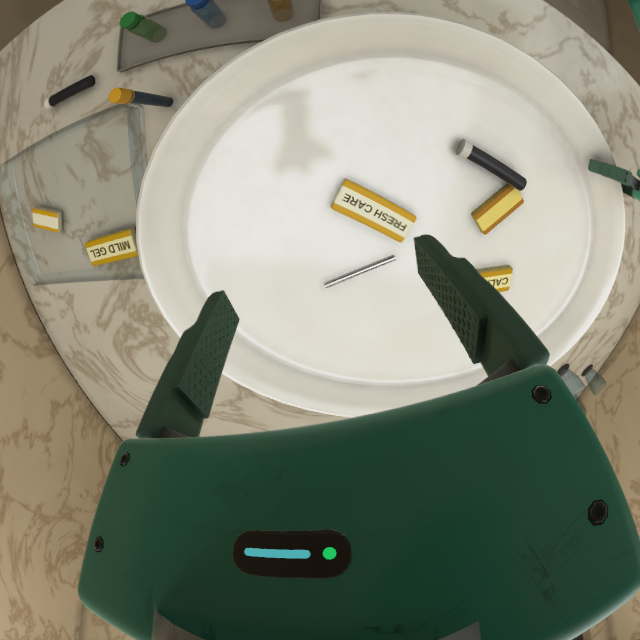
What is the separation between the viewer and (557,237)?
1.249 feet

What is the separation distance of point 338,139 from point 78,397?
98.8 cm

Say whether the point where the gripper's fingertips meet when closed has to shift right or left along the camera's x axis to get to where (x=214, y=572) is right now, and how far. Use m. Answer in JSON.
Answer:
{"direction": "left", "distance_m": 0.017}

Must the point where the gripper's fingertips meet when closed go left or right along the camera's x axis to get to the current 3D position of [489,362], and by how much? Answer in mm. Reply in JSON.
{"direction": "right", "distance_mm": 56}

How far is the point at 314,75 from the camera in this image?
252 mm

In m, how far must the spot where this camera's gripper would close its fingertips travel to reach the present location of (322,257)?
0.280

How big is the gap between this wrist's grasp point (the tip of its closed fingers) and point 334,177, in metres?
0.263

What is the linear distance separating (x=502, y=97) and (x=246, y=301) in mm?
538

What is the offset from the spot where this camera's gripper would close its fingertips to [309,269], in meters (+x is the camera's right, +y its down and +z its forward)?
(-0.016, -0.058, 0.281)

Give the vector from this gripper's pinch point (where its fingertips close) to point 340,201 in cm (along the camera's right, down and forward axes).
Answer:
(2.8, -13.9, 20.4)

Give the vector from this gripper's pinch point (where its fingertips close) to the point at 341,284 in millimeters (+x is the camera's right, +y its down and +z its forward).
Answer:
(35, -36, 299)

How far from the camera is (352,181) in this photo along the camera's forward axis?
337 mm

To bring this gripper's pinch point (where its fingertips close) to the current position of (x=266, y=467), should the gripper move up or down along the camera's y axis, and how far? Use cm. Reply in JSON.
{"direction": "down", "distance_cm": 4.8}

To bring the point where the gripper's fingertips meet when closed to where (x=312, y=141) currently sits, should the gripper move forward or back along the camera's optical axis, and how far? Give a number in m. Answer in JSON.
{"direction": "forward", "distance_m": 0.166}

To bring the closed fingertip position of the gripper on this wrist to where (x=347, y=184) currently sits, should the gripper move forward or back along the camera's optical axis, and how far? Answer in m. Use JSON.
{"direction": "forward", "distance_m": 0.190}

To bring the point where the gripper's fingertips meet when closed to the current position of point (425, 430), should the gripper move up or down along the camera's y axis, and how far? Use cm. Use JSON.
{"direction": "down", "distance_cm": 4.0}

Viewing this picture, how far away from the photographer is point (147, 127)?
0.279 metres

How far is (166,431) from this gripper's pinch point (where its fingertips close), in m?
0.103

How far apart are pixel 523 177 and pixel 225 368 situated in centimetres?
57.9

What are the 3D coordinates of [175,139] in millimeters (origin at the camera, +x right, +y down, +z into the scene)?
(-167, -209, 241)
